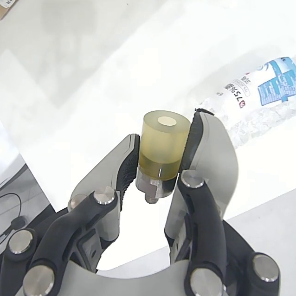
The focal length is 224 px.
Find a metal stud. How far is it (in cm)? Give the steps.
Pixel: (159, 149)
Edge pixels: (153, 203), (168, 111)
Apparent size = √((168 − 153)² + (203 − 111)²) = 93 px
True size ≈ 4.8 cm
Depth = focal length × true size ÷ apparent size = 224 × 4.8 ÷ 93 = 11.6 cm
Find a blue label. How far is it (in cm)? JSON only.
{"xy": [268, 98], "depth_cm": 24.6}
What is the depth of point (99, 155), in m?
0.33
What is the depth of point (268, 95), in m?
0.24
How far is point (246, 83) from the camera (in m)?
0.24
